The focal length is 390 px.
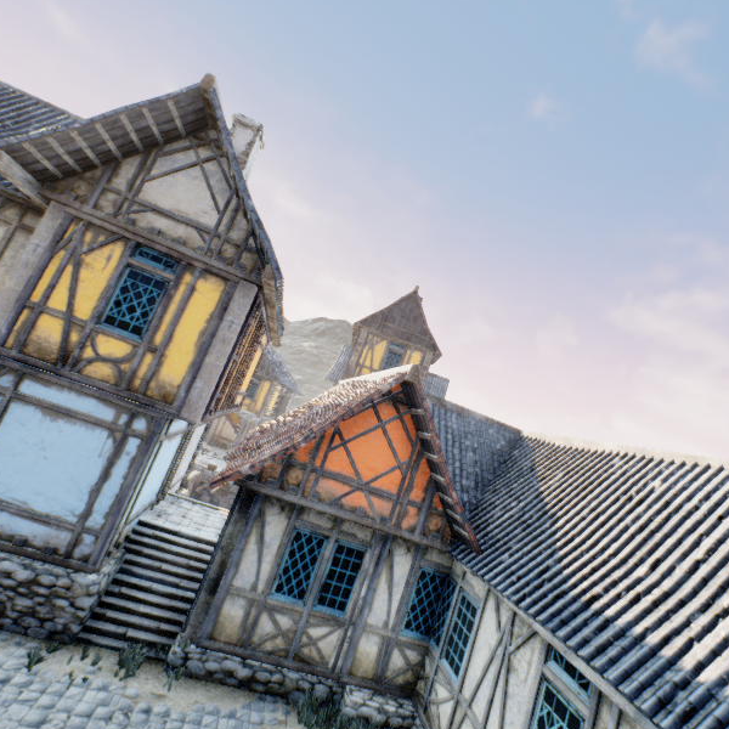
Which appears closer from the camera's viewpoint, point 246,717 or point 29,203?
point 246,717

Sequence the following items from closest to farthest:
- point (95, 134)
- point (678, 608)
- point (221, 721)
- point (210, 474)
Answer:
point (678, 608), point (221, 721), point (95, 134), point (210, 474)

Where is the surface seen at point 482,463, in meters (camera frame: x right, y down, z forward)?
(2.97, 2.47, 9.72)

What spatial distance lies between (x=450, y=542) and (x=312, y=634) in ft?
10.3

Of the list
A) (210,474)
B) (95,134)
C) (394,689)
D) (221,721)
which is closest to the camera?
(221,721)

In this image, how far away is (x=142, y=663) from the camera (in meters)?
6.87

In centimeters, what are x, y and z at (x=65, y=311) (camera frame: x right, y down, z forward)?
(-560, -99, 737)

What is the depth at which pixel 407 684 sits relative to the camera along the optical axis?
7.83m

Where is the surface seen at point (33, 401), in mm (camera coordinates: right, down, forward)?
(-5887, 656, 7064)

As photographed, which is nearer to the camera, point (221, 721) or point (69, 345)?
point (221, 721)

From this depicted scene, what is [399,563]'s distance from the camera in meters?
7.99

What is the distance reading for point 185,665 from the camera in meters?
6.75

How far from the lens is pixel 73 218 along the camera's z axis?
7.49 m

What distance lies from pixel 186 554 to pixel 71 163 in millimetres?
8126

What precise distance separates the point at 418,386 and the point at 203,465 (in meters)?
17.8

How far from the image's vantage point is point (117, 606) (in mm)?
7432

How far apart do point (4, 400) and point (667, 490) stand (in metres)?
11.2

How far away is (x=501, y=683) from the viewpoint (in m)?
5.90

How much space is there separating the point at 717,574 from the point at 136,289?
9935 millimetres

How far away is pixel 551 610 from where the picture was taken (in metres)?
5.16

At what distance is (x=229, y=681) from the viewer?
707 cm

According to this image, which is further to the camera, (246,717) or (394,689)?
(394,689)

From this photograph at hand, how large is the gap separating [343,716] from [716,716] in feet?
19.1
